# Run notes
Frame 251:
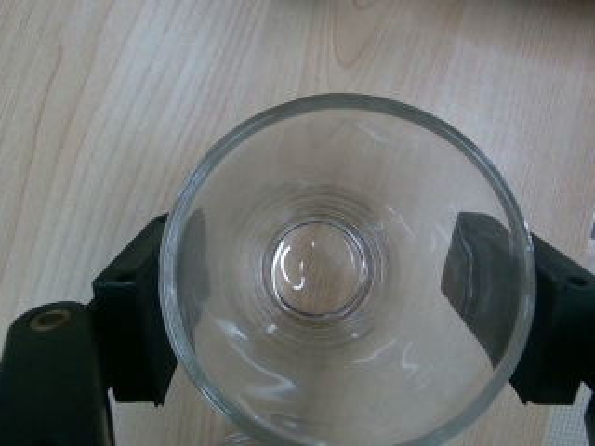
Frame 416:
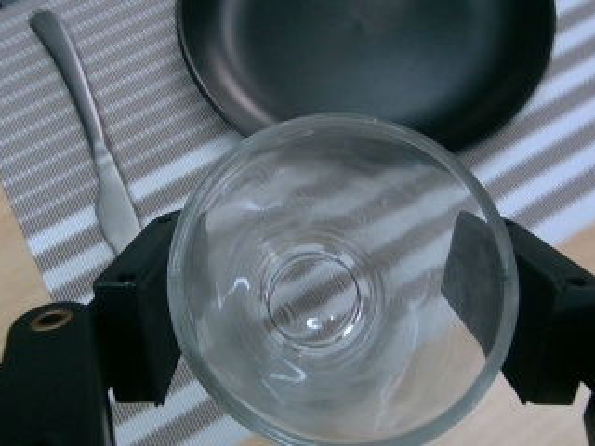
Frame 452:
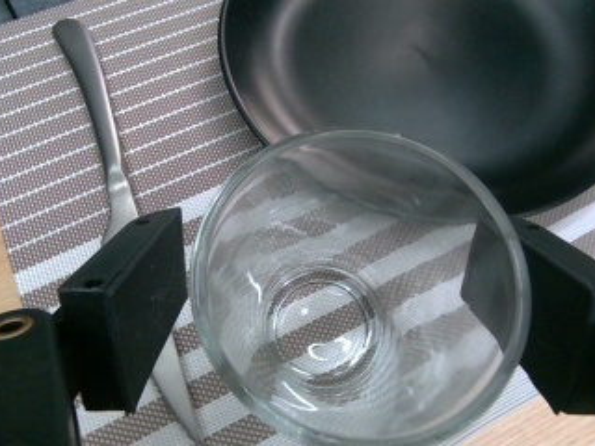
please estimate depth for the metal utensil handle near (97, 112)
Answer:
About 206 millimetres.
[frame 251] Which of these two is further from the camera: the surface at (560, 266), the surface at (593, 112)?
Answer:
The surface at (593, 112).
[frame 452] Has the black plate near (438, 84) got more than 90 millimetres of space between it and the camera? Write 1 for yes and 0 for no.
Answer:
1
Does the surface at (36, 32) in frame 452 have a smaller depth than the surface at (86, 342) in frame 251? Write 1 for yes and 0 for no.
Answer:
0
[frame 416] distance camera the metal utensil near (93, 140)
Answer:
About 229 millimetres.
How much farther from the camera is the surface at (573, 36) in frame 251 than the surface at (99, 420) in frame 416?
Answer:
138 millimetres.
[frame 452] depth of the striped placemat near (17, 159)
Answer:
About 200 millimetres.
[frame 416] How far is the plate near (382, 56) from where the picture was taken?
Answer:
About 237 millimetres.
